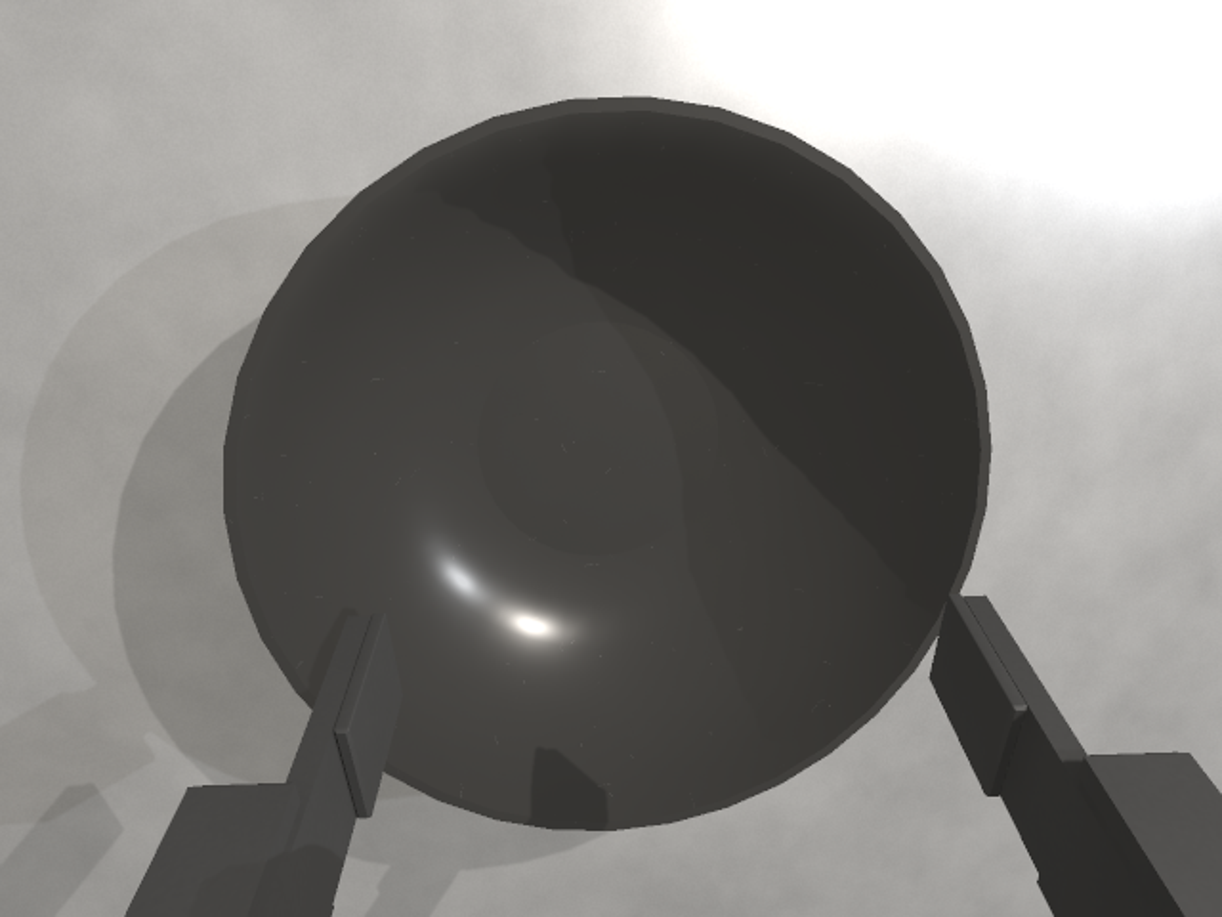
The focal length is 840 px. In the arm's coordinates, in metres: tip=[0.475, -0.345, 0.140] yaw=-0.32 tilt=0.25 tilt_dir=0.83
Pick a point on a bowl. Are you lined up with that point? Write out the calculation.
Bowl: pixel (611, 459)
Spot straight below the gripper: (592, 444)
Offset right in the picture ≈ 0.006 m
Offset up in the picture ≈ -0.005 m
Picture right, in the arm's axes = (cos(yaw), sin(yaw)) = (cos(-0.32), sin(-0.32)) = (0.949, -0.315)
Picture up, in the arm's axes = (-sin(yaw), cos(yaw)) = (0.315, 0.949)
Move = offset right * picture right + offset up * picture up = 0.006 * (0.949, -0.315) + (-0.005) * (0.315, 0.949) = (0.004, -0.007) m
New position = tip + move = (0.475, -0.345) + (0.004, -0.007) = (0.479, -0.352) m
Length of the move = sqrt(0.004^2 + (-0.007)^2) = 0.008 m
Lined up (within 0.02 m)? 0.008 < 0.02, so yes
